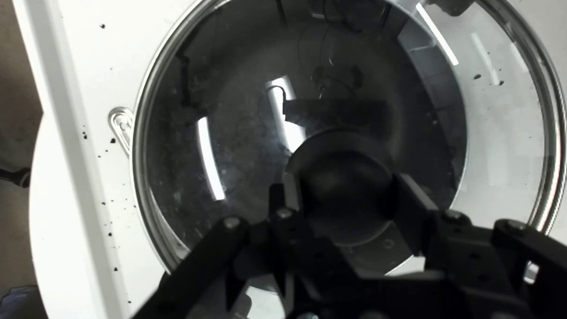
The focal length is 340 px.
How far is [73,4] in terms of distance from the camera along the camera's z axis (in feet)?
1.109

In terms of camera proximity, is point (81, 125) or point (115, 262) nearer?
point (81, 125)

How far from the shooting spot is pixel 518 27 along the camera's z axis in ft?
0.620

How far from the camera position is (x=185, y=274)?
3.72 inches

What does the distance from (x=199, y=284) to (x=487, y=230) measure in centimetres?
10.3

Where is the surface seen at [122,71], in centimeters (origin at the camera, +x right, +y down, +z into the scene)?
(-16.7, -9.1, 35.5)

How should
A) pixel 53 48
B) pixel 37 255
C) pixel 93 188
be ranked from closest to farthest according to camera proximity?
pixel 53 48 < pixel 93 188 < pixel 37 255

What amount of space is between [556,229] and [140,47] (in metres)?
0.483

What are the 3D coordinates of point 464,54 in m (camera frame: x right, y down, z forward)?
(0.175, -0.102, 0.333)

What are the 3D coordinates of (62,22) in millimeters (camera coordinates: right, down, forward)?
(-222, -138, 344)

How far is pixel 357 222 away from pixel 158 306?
10.2 cm

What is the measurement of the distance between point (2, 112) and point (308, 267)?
1447 millimetres

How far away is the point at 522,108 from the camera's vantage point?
0.346 meters

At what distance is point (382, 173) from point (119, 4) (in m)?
0.313

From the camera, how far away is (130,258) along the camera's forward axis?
420 millimetres

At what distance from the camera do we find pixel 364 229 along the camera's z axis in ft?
0.535

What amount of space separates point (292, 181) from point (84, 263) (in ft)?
1.199

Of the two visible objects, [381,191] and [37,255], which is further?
[37,255]

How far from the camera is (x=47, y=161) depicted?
391 millimetres

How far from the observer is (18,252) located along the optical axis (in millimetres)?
1334

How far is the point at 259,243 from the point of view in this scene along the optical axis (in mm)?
116

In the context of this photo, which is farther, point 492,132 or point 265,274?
point 492,132

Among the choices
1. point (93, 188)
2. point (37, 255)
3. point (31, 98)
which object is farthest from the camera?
point (31, 98)
